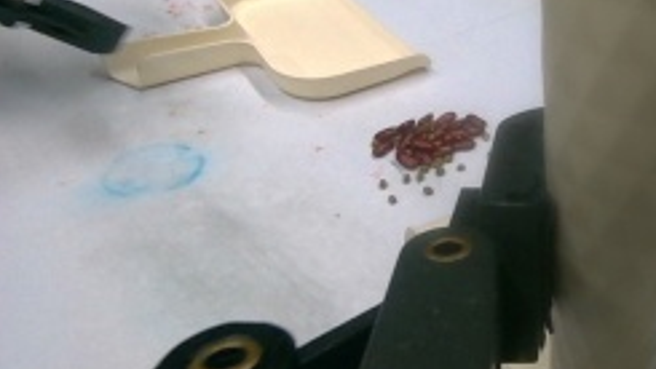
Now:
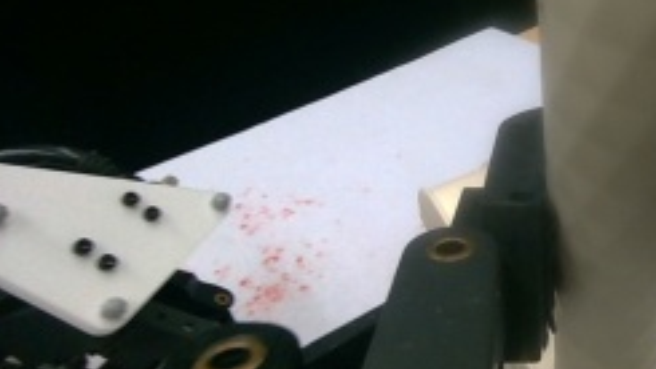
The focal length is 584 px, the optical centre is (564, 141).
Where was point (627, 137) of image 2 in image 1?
moved
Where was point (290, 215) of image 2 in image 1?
[208, 8]
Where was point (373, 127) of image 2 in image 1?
out of view
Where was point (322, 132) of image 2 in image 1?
out of view
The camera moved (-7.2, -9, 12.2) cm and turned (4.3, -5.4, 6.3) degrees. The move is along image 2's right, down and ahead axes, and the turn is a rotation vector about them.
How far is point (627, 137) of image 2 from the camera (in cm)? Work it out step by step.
In image 1: it moved, so can't triangulate
Estimated depth ≈ 6.5 cm
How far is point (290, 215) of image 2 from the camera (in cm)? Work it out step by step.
In image 1: (208, 8)
Lens distortion: small
With the camera's turn undone = (208, 8) rotated by (-4.3, 5.4, -6.3) degrees = (274, 93)
Shift in y = 93 - 215 = -122 px
Pixels from centre = 93 - 141 = -48 px
Depth = (focal length * move down - pixels from centre * move ahead) / shift = (584 * (-9) - (-48) * 12.2) / (-122) = (-5256 - (-585.6)) / (-122) = -4670.4 / (-122) = 38.3 cm
